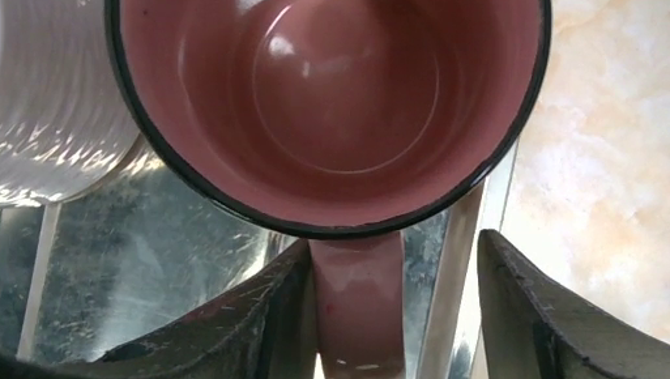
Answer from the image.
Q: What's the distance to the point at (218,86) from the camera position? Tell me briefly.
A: The range from the camera to the point at (218,86) is 0.127 m.
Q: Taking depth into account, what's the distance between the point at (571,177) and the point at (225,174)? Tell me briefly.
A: The straight-line distance between the point at (571,177) and the point at (225,174) is 0.168 m.
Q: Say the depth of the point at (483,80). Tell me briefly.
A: In this image, the depth of the point at (483,80) is roughly 0.124 m.
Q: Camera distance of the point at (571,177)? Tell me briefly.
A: In camera coordinates, the point at (571,177) has a depth of 0.226 m.
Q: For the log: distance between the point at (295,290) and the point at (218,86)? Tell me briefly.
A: Going straight from the point at (295,290) to the point at (218,86) covers 0.050 m.
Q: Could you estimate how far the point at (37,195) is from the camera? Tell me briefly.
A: The distance between the lens and the point at (37,195) is 0.208 m.
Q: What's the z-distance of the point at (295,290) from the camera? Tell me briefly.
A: Looking through the camera, the point at (295,290) is about 0.106 m away.
